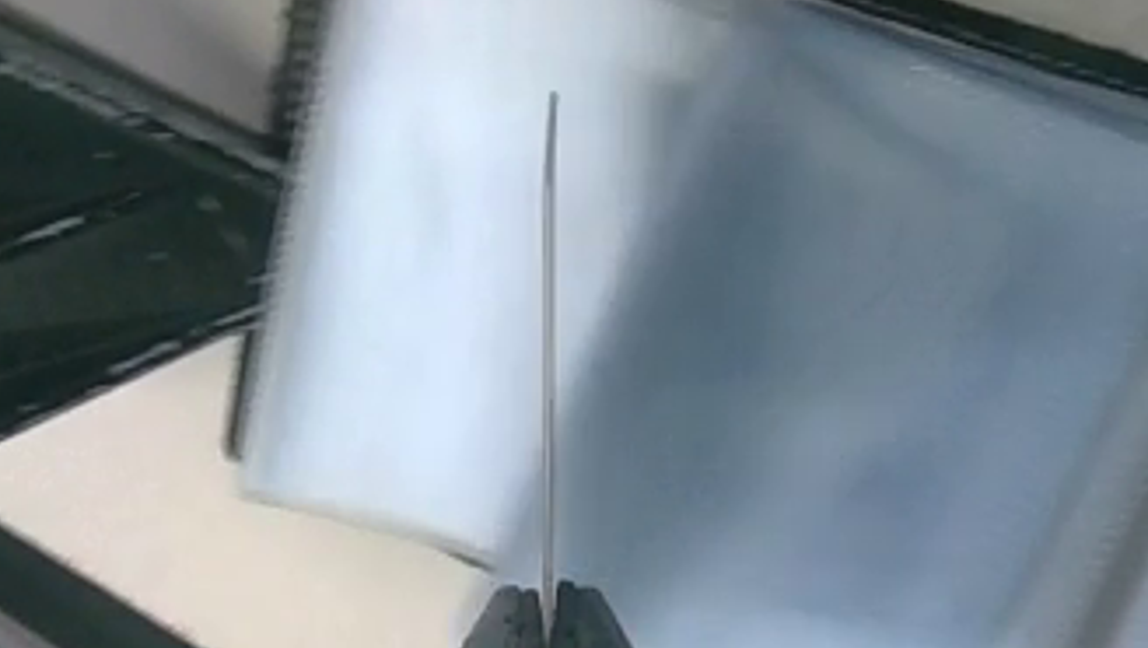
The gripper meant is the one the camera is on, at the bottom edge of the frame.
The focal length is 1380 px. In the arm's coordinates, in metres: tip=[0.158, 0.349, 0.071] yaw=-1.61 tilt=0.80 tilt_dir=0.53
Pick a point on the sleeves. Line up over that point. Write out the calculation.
Sleeves: pixel (911, 408)
Where the gripper would land: (737, 487)
Gap right in the image ≈ 0.024 m
Gap up in the image ≈ 0.013 m
Image right, in the arm's axes = (cos(yaw), sin(yaw)) = (cos(-1.61), sin(-1.61)) = (-0.039, -0.999)
Image up, in the arm's axes = (-sin(yaw), cos(yaw)) = (0.999, -0.039)
Move = gap right × image right + gap up × image up = 0.024 × (-0.039, -0.999) + 0.013 × (0.999, -0.039) = (0.012, -0.024) m
New position = tip + move = (0.158, 0.349) + (0.012, -0.024) = (0.170, 0.325) m
Length of the move = √(0.012² + (-0.024)²) = 0.027 m
Lined up before moving (within 0.02 m)? 0.027 ≥ 0.02, so no
